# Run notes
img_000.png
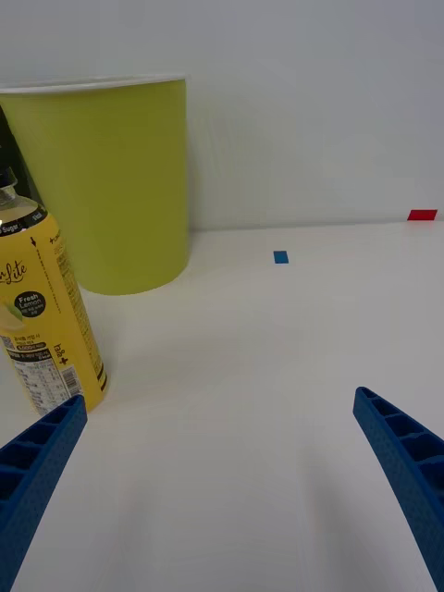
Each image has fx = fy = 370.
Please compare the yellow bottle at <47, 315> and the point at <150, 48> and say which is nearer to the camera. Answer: The yellow bottle at <47, 315> is closest.
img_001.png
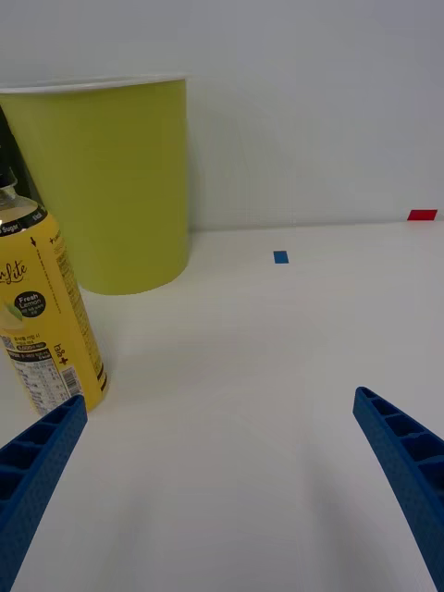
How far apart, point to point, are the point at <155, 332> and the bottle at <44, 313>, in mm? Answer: It comes to 157 mm.
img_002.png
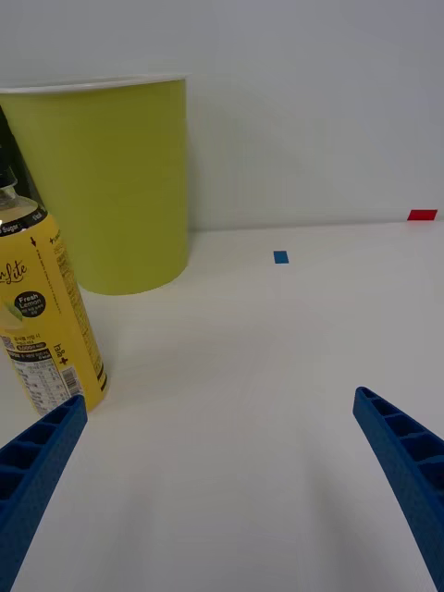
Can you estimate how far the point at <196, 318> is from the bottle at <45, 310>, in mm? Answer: About 188 mm.
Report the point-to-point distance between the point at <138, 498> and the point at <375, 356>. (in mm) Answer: Around 237 mm, point to point.
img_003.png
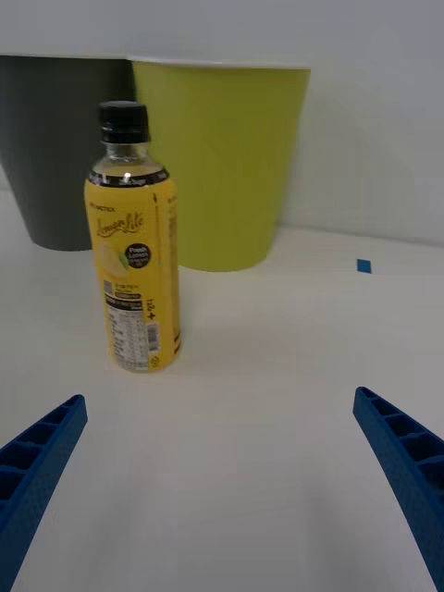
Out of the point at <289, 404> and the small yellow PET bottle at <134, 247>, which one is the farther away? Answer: That's the point at <289, 404>.
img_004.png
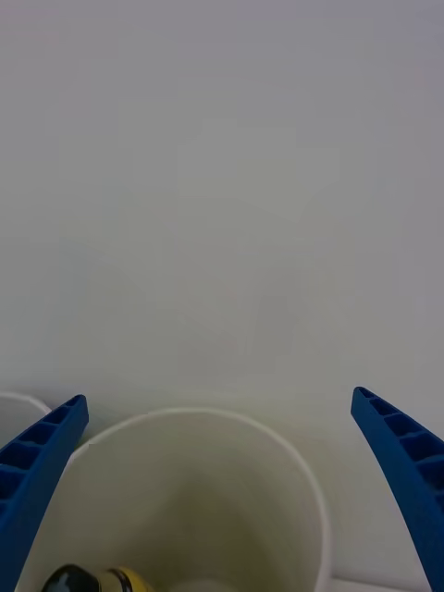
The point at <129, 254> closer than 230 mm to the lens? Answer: no
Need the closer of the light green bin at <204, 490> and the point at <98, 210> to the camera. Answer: The nearer one is the point at <98, 210>.
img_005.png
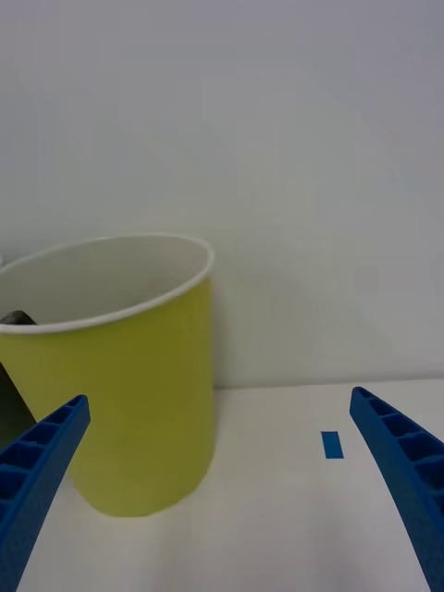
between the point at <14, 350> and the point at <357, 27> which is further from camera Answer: The point at <357, 27>, it's more distant.
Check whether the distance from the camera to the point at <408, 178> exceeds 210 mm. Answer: yes
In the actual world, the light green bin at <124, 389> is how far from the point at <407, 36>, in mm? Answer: About 382 mm.
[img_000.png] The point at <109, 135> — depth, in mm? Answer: Roughly 335 mm.
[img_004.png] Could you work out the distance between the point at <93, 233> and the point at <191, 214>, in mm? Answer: Somewhere around 90 mm.
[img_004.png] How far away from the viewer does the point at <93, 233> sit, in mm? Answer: The point at <93, 233> sits about 318 mm away.
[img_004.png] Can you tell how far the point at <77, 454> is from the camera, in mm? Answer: Roughly 301 mm.
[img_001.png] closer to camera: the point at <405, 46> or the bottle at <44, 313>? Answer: The bottle at <44, 313> is in front.
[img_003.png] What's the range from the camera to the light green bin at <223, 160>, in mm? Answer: I'd estimate 375 mm.
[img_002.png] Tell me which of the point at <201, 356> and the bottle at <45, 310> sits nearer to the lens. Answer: Pretty sure it's the bottle at <45, 310>.
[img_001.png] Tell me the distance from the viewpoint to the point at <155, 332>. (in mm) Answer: I'd say 386 mm.
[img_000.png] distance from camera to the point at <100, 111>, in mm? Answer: 320 mm or so.
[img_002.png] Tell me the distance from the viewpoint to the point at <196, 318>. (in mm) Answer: Depth: 403 mm.
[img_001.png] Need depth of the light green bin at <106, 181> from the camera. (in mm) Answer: 361 mm or so.
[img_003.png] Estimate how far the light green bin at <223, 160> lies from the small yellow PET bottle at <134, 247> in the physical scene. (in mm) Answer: My estimate is 180 mm.
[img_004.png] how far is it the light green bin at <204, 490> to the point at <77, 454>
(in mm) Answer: Around 134 mm, point to point.
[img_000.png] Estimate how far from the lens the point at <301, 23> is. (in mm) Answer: About 441 mm.
